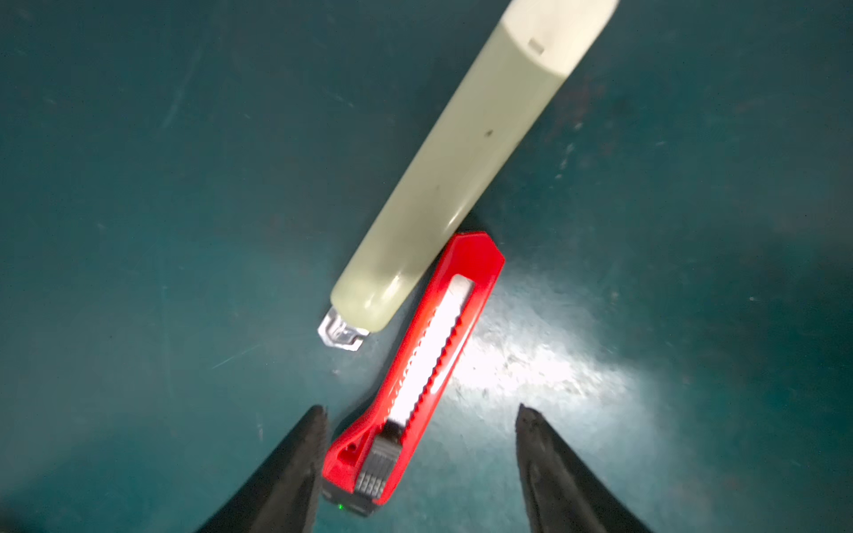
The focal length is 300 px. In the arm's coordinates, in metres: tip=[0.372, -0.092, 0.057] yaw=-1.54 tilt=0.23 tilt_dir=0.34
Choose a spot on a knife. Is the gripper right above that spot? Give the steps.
Knife: pixel (416, 368)
Where the gripper would land: (428, 360)
Gap right in the picture ≈ -0.006 m
Gap up in the picture ≈ -0.004 m
Picture right, in the arm's axes = (cos(yaw), sin(yaw)) = (cos(-1.54), sin(-1.54)) = (0.031, -1.000)
Picture up, in the arm's axes = (-sin(yaw), cos(yaw)) = (1.000, 0.031)
Move = gap right × picture right + gap up × picture up = -0.006 × (0.031, -1.000) + (-0.004) × (1.000, 0.031) = (-0.004, 0.006) m
Target = tip + move = (0.372, -0.092) + (-0.004, 0.006) = (0.368, -0.086) m
Distance to move = √((-0.004)² + 0.006²) = 0.007 m
Lined up (within 0.02 m)? 0.007 < 0.02, so yes
